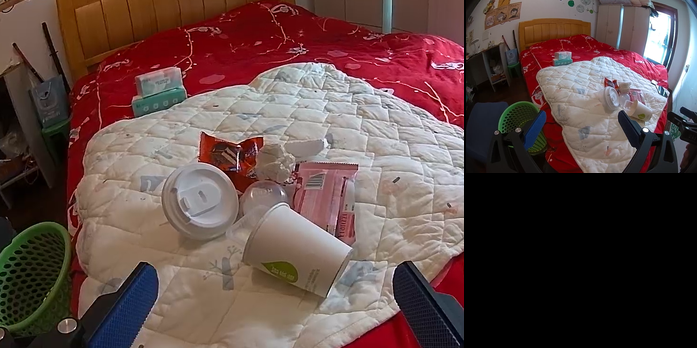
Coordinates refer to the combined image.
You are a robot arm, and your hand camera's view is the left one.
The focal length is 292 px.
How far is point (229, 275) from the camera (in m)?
0.284
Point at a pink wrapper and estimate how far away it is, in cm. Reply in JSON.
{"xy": [331, 192], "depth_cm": 33.5}
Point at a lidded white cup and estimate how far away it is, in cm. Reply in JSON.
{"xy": [201, 202], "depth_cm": 31.7}
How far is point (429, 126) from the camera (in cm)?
54.8
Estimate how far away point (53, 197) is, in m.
1.310
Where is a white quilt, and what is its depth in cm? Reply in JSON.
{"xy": [227, 301], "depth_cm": 25.7}
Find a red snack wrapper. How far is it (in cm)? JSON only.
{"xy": [229, 152], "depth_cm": 38.6}
